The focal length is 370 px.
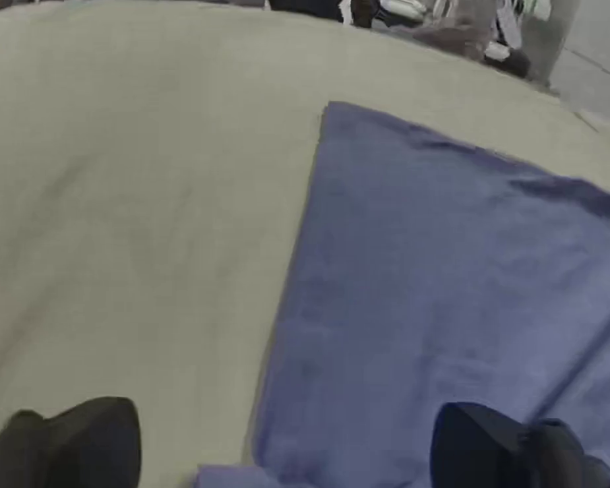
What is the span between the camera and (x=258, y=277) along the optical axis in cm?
20.3

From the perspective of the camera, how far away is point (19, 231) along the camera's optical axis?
0.619 ft

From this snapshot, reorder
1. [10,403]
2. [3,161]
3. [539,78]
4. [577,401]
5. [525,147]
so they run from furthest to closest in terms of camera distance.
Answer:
[539,78]
[525,147]
[3,161]
[577,401]
[10,403]

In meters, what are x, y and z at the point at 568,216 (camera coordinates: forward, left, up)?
(0.325, -0.271, 0.027)

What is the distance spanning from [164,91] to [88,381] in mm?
318

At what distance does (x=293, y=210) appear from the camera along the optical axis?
9.92 inches

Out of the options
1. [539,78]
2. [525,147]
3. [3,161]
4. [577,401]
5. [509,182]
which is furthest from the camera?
[539,78]

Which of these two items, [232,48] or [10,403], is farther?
[232,48]

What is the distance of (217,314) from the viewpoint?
7.12 inches

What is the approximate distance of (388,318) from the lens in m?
0.200

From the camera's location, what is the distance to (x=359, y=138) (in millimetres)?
347

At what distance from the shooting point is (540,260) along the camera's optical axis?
26.8cm

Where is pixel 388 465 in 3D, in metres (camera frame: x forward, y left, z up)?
(0.141, -0.037, -0.095)

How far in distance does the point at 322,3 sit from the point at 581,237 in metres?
1.361

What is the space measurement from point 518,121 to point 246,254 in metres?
0.551

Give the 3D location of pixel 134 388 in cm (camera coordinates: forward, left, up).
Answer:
(14.4, 7.3, -6.3)

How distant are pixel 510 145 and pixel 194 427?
48.8cm

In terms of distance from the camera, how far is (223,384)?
0.156 meters

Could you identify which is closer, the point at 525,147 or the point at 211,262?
the point at 211,262

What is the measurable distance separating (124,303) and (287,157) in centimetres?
18.0

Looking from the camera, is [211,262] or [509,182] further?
[509,182]

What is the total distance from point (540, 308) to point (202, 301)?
0.222m

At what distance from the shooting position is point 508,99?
0.637 m
